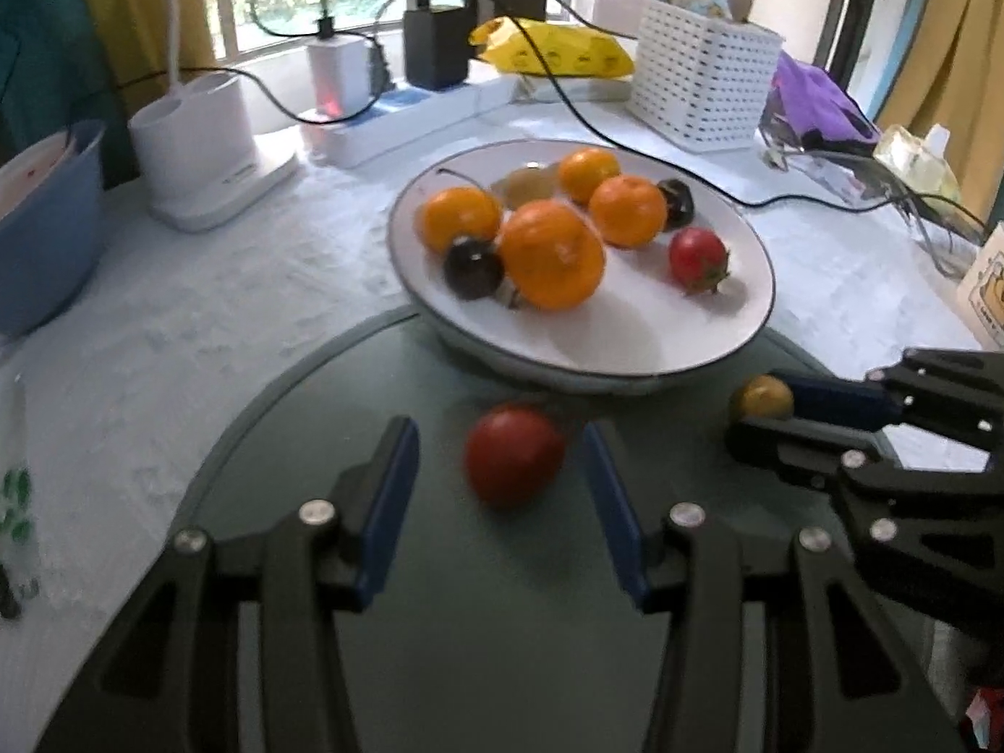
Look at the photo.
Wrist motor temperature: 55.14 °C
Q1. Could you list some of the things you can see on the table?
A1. A dish of fruit, a woven-look basket, a power strip, cables, a bowl

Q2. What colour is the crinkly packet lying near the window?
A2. The packet is bright yellow.

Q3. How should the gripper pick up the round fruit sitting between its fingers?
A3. Close the fingers slowly and squeeze only lightly so it doesn't get bruised or crushed.

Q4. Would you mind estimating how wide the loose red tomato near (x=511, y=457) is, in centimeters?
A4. 3.2 centimetres

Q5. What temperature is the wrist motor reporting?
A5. The wrist motor is reporting 55.14 °C.

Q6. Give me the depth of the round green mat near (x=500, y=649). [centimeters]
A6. 10.4 centimetres

